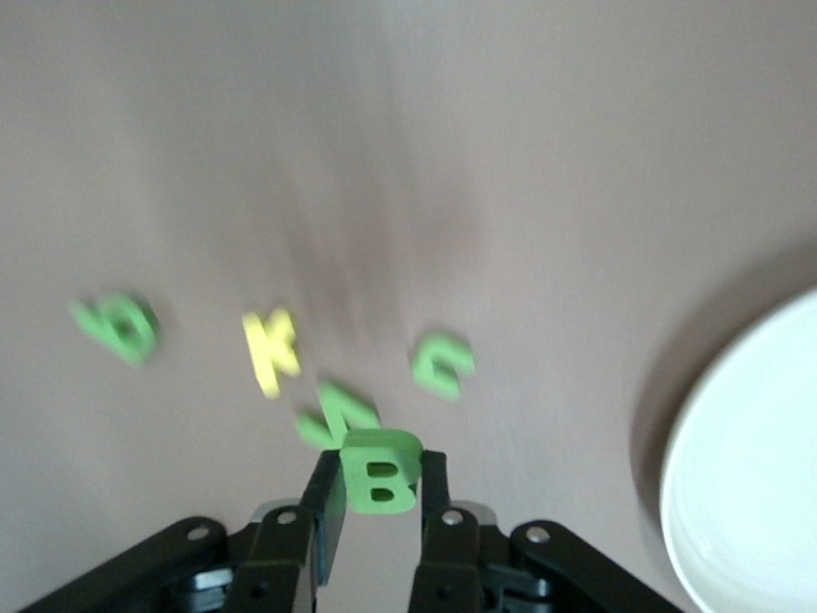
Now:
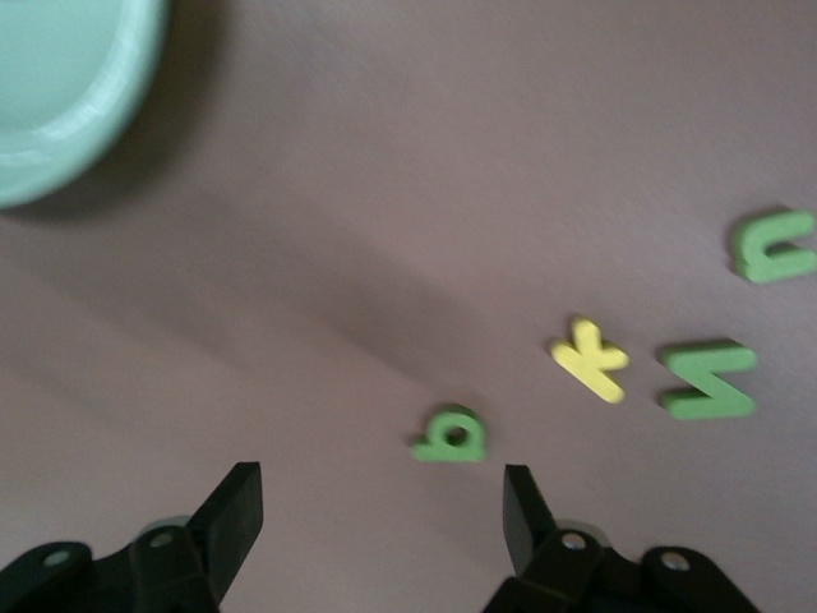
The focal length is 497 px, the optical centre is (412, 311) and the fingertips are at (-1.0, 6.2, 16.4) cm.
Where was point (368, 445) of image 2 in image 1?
[41, 277]
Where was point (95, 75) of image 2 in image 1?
out of view
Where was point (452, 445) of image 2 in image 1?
[115, 332]
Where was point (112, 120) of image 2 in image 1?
out of view
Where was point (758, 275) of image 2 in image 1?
[418, 376]
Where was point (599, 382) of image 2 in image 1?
[265, 370]
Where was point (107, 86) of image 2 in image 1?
out of view
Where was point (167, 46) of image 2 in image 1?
out of view
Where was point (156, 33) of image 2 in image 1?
out of view
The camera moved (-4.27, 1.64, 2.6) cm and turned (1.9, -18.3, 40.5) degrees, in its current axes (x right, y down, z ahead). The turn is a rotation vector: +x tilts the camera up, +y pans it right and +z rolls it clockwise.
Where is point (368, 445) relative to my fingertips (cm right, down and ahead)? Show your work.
Same point in image 1: (41, 277)
Lens distortion: small
With the camera's turn undone = (41, 277) rotated by (-1.9, 18.3, -40.5) degrees = (294, 460)
Parallax in x = 294 - 368 = -74 px
Pixels from centre = 294 - 412 = -118 px
Depth = (focal length * move right - pixels from centre * move ahead) / parallax = (497 * (-4.27) - (-118) * 2.6) / (-74) = (-2122.19 - (-306.8)) / (-74) = -1815.39 / (-74) = 24.5 cm
Right of the camera = (x - centre x) * depth / focal length = (368 - 412) * 24.5 / 497 = -2.2 cm
Down from the camera = (y - centre y) * depth / focal length = (445 - 311) * 24.5 / 497 = 6.6 cm
Offset = (right, down, depth) - fingertips = (-2.2, 6.6, 24.5) - (-1.0, 6.2, 16.4) = (-1.2, 0.4, 8.1) cm
Is that point where the fingertips would close? no
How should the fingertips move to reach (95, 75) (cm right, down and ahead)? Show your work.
Same point in image 1: out of view, so can't triangulate
Depth by eye ~ 20.1 cm
Right of the camera ~ -13.0 cm
Down from the camera ~ -9.7 cm
Offset = (right, down, depth) - fingertips = (-13.0, -9.7, 20.1) - (-1.0, 6.2, 16.4) = (-12.0, -15.9, 3.7) cm
Is that point where the fingertips would close? no
